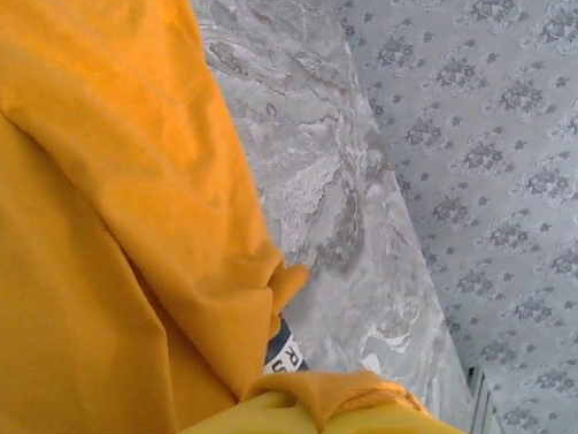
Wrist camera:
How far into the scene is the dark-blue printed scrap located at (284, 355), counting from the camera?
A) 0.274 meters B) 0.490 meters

A

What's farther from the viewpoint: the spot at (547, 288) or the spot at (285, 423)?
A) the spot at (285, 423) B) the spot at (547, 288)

B

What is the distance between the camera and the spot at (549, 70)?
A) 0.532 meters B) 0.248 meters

A

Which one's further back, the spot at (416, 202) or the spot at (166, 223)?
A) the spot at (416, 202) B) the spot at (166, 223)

A

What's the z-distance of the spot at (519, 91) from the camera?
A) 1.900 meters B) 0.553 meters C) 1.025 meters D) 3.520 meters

B

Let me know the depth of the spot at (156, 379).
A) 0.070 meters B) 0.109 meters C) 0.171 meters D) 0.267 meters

C

